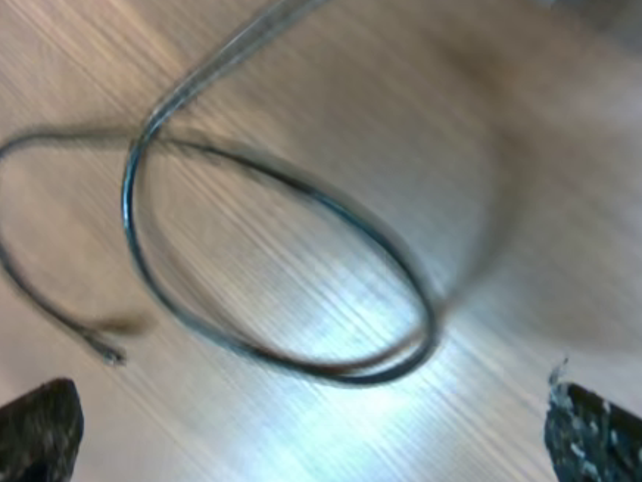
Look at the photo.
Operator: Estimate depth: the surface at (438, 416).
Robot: It's roughly 18.2 centimeters from the lens.
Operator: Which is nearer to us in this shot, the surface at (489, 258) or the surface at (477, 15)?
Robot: The surface at (477, 15), by the look of it.
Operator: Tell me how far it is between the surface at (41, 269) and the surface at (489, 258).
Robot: Roughly 25.5 centimeters in a straight line.
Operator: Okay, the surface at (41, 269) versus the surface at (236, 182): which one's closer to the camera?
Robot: Looks like the surface at (236, 182).
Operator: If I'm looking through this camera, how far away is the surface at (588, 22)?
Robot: Depth: 12.3 centimeters.
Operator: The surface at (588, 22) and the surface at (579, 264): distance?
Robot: It's about 6.7 centimeters.
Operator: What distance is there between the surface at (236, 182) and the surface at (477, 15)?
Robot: Looks like 10.6 centimeters.
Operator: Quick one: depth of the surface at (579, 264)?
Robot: Maybe 14.2 centimeters.
